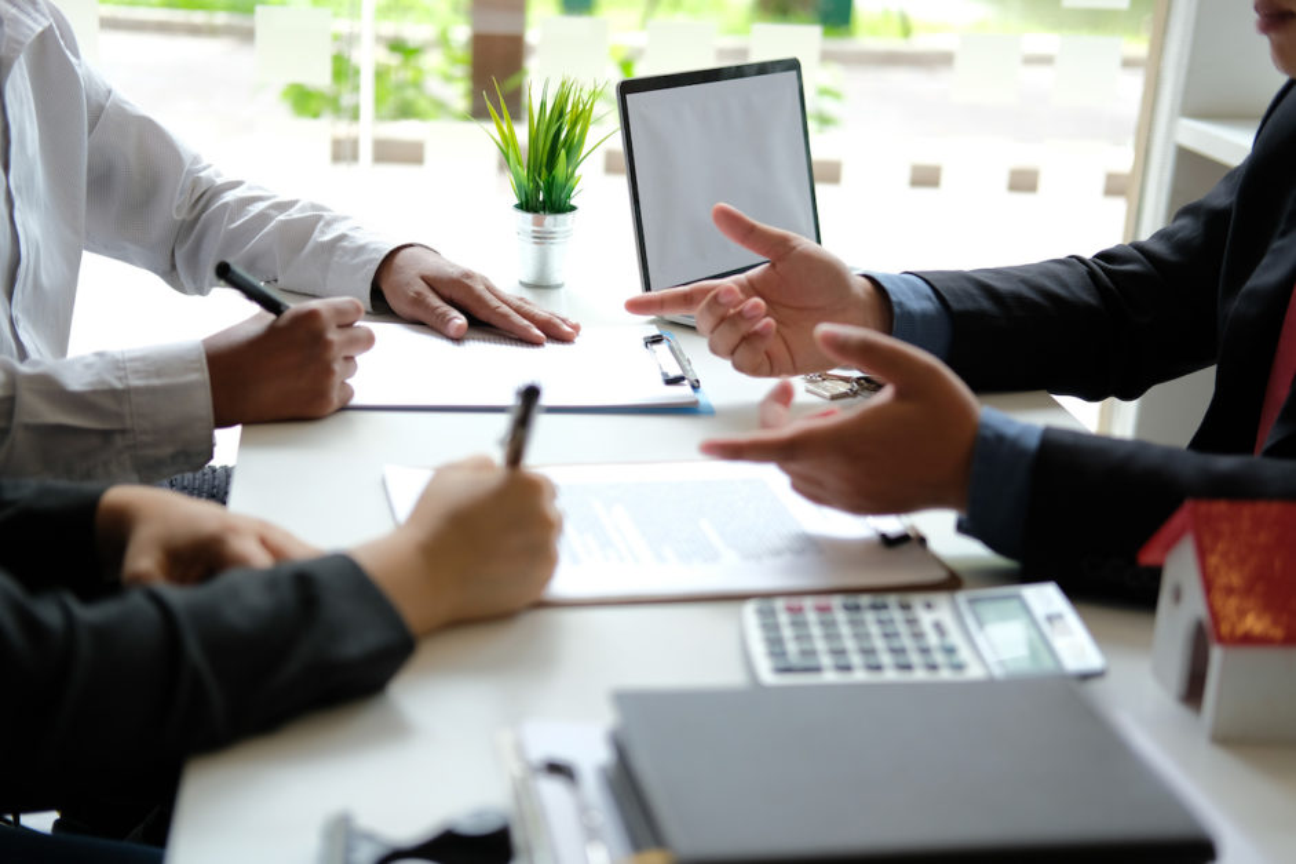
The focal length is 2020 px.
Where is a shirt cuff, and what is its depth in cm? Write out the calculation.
Pixel: (1000, 481)
Endpoints: (995, 550), (1007, 415)
Apparent size = sqrt((1007 - 995)^2 + (550 - 415)^2) = 136 px
True size: about 7.1 cm
Depth = focal length * true size / apparent size = 2020 * 7.1 / 136 = 105.5 cm
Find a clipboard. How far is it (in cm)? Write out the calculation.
Pixel: (518, 361)
Endpoints: (358, 367), (700, 381)
Apparent size = sqrt((700 - 358)^2 + (381 - 367)^2) = 342 px
True size: about 22.0 cm
Depth = focal length * true size / apparent size = 2020 * 22.0 / 342 = 129.9 cm
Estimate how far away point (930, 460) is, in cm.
106.1
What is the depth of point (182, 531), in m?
1.00
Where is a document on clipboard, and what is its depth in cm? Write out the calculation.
Pixel: (703, 535)
Endpoints: (389, 502), (942, 564)
Apparent size = sqrt((942 - 389)^2 + (564 - 502)^2) = 556 px
True size: about 29.6 cm
Depth = focal length * true size / apparent size = 2020 * 29.6 / 556 = 107.5 cm
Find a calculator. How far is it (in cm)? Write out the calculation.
Pixel: (919, 637)
Endpoints: (745, 637), (1087, 634)
Apparent size = sqrt((1087 - 745)^2 + (637 - 634)^2) = 342 px
True size: about 16.5 cm
Depth = focal length * true size / apparent size = 2020 * 16.5 / 342 = 97.5 cm
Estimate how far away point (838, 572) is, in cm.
104.5
